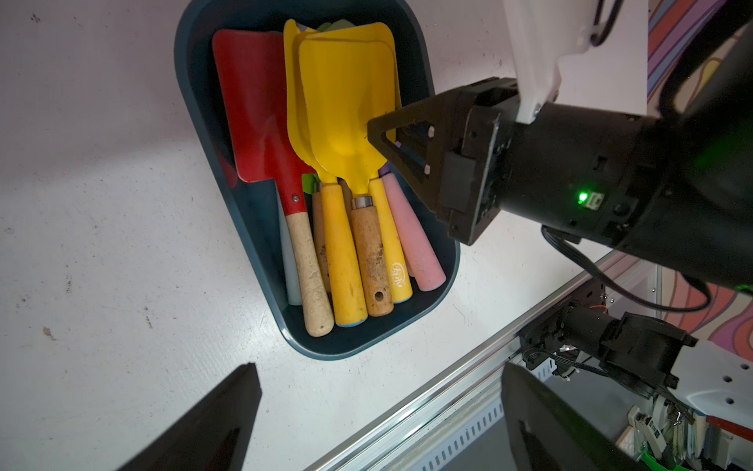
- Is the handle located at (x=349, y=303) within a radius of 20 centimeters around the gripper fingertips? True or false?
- True.
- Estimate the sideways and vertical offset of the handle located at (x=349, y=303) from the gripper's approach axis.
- Left by 2.1 centimeters / down by 4.5 centimeters.
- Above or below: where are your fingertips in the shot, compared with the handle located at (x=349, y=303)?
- Below.
